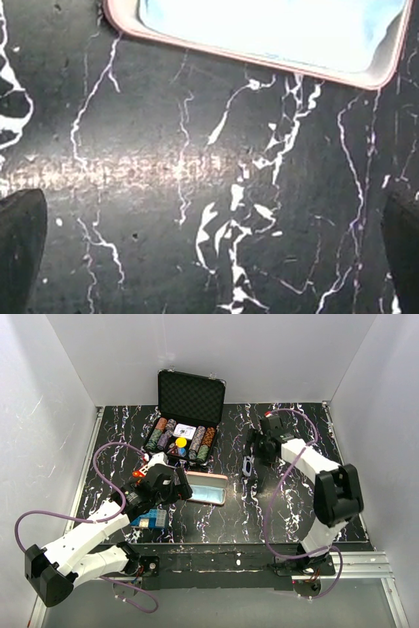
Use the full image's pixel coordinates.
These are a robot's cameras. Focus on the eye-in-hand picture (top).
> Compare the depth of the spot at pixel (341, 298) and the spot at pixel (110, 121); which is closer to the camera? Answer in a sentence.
Between the spot at pixel (341, 298) and the spot at pixel (110, 121), the one that comes first in depth is the spot at pixel (110, 121).
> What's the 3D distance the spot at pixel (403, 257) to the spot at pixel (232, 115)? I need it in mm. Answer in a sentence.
The vector from the spot at pixel (403, 257) to the spot at pixel (232, 115) has a length of 178 millimetres.
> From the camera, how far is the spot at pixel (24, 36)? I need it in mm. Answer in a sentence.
From where the picture was taken, the spot at pixel (24, 36) is about 257 millimetres away.
